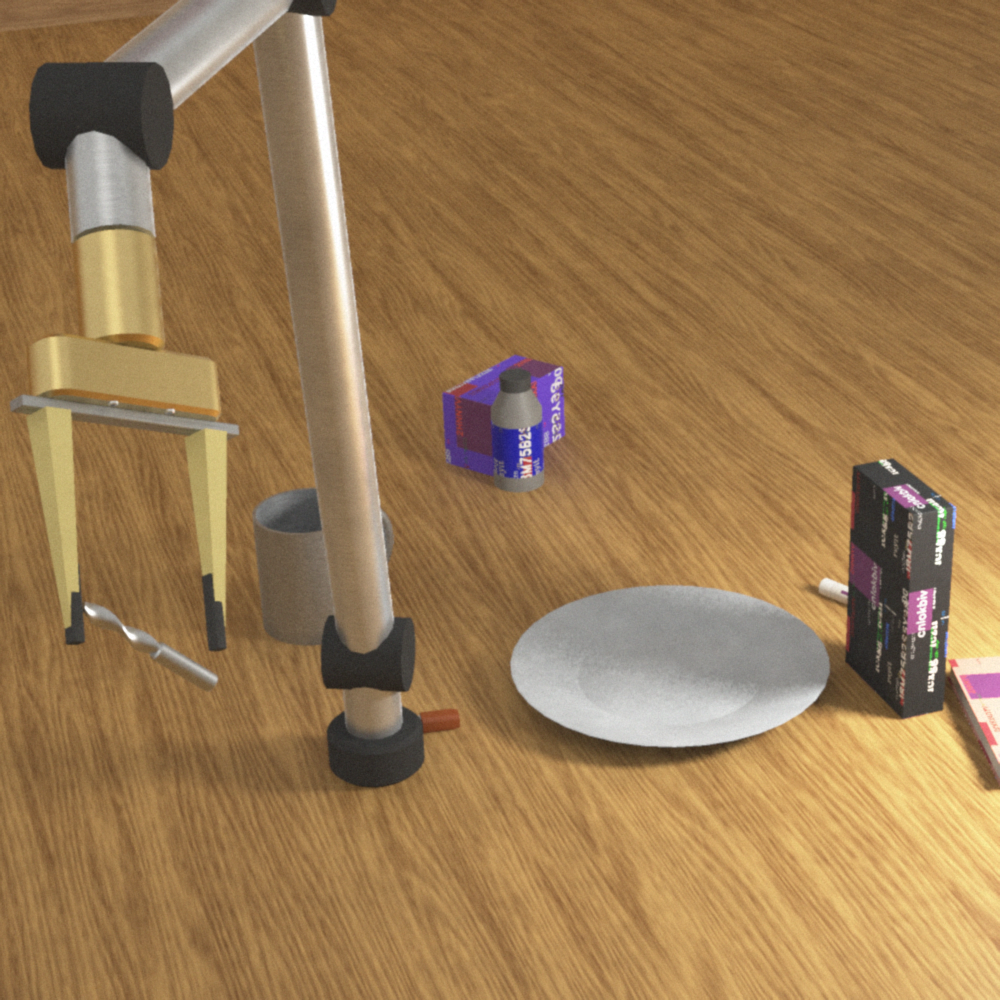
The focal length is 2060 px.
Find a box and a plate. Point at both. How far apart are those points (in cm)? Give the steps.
Box: pixel (899, 586), depth ≈ 154.8 cm
Plate: pixel (670, 666), depth ≈ 166.2 cm
Gap in the image plane ≈ 17.7 cm
Depth gap = 166.2 − 154.8 = 11.4 cm
Straight-line distance = √(gap in the image plane² + depth gap²) = √(17.7² + 11.4²) = 21.1 cm
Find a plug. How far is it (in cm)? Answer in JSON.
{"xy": [440, 720], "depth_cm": 158.8}
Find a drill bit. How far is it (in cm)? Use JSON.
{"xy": [152, 647], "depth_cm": 100.4}
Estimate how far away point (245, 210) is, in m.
2.817
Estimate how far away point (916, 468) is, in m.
1.989
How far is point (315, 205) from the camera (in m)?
1.280
